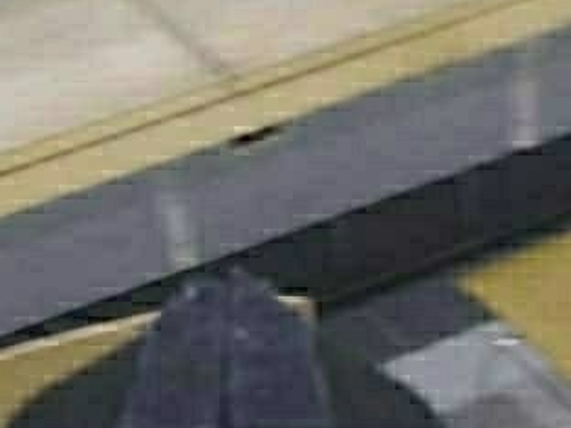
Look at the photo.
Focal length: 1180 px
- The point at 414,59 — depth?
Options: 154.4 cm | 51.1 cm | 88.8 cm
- 154.4 cm
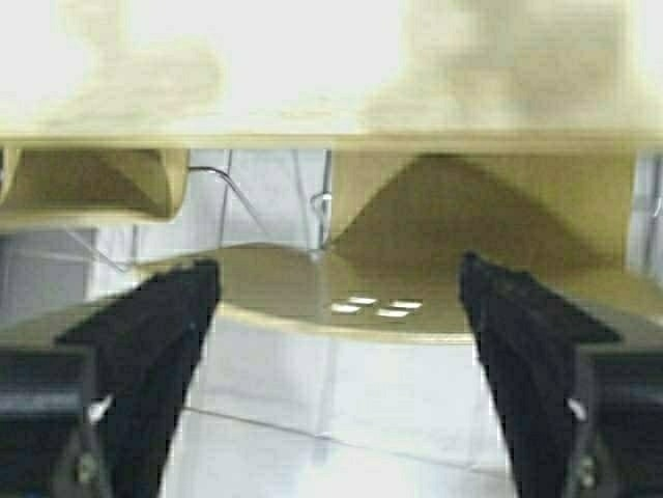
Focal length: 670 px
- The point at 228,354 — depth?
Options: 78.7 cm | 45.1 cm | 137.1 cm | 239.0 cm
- 137.1 cm
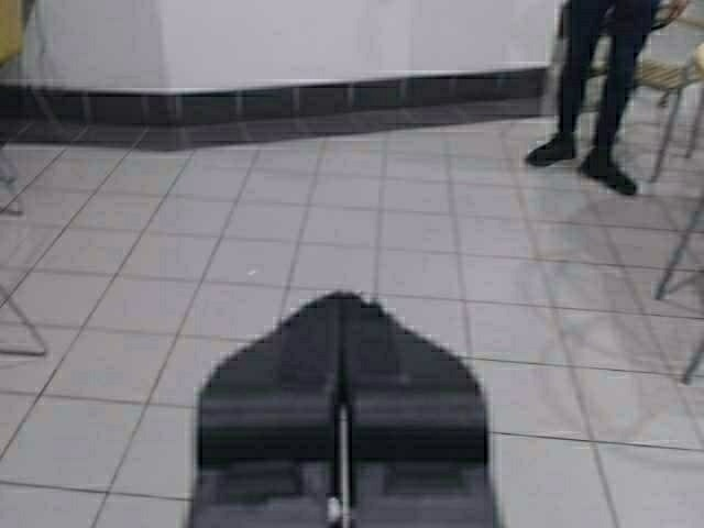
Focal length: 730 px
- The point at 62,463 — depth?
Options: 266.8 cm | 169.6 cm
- 169.6 cm
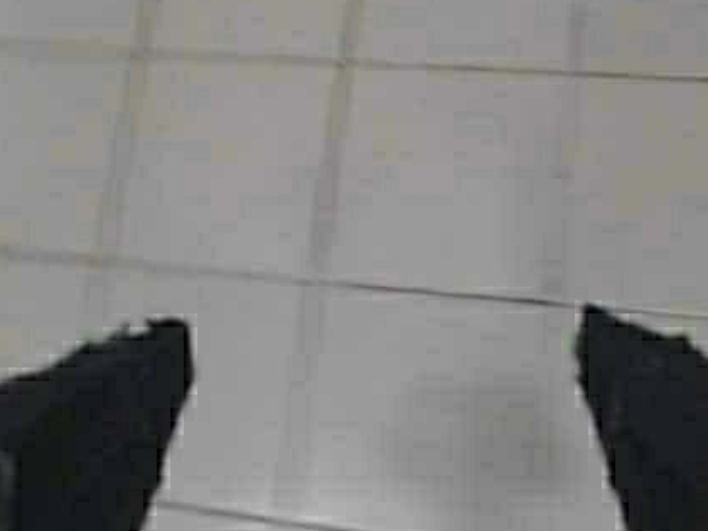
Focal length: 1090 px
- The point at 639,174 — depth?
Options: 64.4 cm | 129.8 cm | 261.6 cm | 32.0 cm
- 129.8 cm
